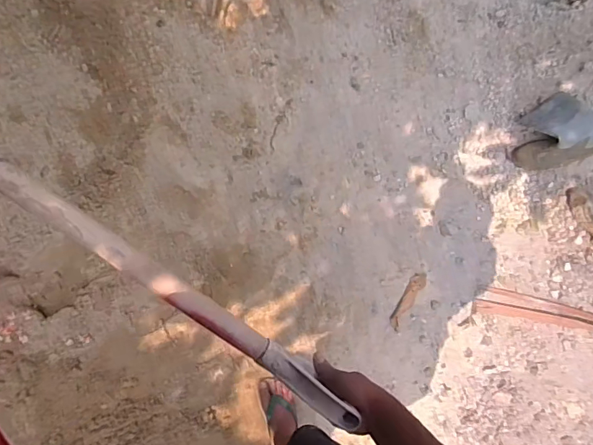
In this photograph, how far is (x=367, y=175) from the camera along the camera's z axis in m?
1.612

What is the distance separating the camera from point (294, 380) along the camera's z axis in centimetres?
64.7

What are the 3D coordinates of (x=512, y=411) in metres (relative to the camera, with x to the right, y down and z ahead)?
(0.712, 0.622, 1.479)

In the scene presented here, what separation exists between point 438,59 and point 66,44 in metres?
1.333

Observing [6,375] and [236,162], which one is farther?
[236,162]

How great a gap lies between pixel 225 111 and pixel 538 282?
1.238m

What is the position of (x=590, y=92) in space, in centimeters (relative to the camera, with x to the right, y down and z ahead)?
(102.0, -45.1, 156.0)

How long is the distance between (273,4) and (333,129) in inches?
20.43

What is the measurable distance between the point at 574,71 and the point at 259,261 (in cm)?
129.2

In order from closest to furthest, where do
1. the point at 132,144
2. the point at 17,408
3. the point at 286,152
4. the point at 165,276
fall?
the point at 165,276 → the point at 17,408 → the point at 132,144 → the point at 286,152

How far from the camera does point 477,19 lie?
1774mm

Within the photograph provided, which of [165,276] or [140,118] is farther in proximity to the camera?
[140,118]

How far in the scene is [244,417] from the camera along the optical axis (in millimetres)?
1371

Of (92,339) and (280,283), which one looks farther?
(280,283)

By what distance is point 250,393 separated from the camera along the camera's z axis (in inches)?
54.84

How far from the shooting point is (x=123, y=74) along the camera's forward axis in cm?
149.1

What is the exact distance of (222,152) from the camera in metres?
1.531

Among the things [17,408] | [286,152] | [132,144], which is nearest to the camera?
[17,408]

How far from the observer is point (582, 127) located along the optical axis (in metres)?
1.457

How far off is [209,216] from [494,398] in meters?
1.116

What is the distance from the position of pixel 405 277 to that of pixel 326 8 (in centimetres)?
106.9

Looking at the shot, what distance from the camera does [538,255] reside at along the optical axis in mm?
1572

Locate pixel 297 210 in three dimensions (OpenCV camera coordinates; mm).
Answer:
(4, -41, 1537)
